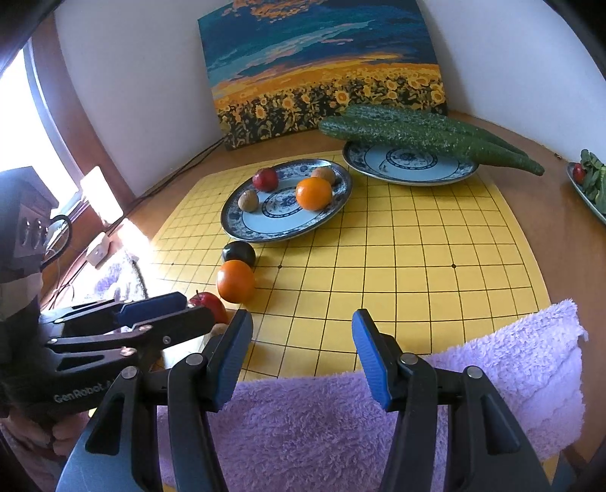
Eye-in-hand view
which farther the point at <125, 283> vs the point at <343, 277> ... The point at <125, 283>.
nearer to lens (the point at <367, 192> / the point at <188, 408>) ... The point at <188, 408>.
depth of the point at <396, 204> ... 8.3 in.
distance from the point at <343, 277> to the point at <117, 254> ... 13.1 in.
